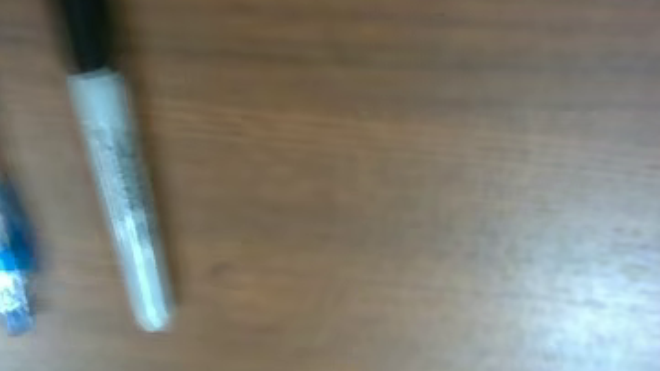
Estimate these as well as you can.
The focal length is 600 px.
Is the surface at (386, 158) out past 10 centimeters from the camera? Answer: Yes.
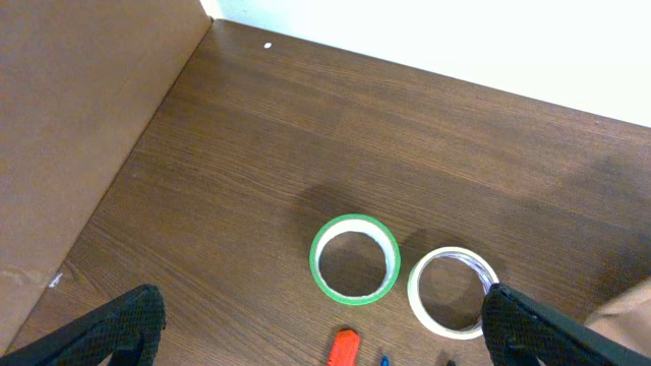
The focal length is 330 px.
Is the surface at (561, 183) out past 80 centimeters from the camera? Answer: No.
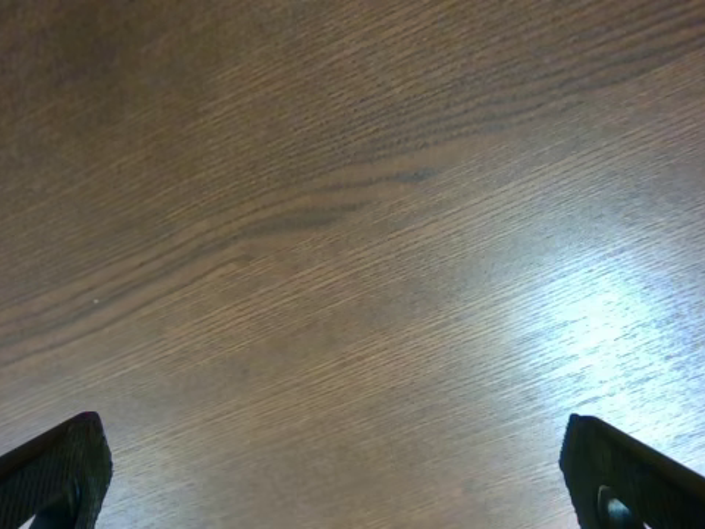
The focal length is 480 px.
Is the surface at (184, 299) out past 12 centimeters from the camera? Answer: Yes.
